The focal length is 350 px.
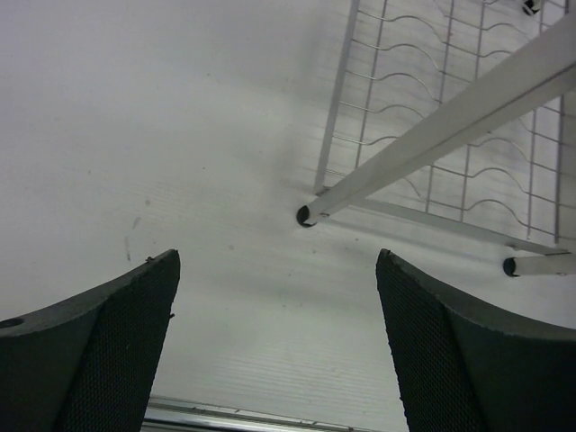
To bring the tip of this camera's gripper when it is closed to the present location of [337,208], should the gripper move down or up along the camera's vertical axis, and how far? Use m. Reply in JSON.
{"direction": "up", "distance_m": 0.033}

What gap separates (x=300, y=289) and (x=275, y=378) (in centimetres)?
8.9

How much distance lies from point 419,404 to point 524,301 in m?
0.39

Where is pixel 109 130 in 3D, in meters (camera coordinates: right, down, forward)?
(-0.185, -0.089, 0.349)

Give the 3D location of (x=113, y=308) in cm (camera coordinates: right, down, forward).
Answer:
(-5.2, 2.6, 10.0)

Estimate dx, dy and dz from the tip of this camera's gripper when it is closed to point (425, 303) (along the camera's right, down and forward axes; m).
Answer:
(0.047, 0.001, -0.045)

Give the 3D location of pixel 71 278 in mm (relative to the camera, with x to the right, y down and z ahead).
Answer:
(-203, 55, 318)

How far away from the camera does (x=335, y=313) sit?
0.36 m

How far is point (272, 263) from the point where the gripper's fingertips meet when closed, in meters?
0.21

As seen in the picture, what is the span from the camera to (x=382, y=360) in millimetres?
365

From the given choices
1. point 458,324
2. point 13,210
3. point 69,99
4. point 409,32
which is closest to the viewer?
point 458,324

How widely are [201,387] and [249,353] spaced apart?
0.05 m

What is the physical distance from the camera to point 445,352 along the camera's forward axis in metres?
0.09

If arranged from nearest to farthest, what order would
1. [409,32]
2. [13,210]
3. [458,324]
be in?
[458,324] < [13,210] < [409,32]

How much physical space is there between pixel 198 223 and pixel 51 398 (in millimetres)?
283

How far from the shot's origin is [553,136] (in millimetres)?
405

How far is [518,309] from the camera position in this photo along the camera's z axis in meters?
0.41

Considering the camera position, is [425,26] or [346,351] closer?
[346,351]

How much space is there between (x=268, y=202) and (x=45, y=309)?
28.5 cm

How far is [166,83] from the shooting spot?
1.217ft

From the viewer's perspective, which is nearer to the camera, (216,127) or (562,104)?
(216,127)

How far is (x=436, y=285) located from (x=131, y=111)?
0.35m

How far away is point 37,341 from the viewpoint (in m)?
0.07

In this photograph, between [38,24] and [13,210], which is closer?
[13,210]

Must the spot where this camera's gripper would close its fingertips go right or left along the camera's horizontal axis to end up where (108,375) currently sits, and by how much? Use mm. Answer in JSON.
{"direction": "left", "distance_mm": 44}

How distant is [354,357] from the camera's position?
359 millimetres

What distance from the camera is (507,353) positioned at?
6.5 cm
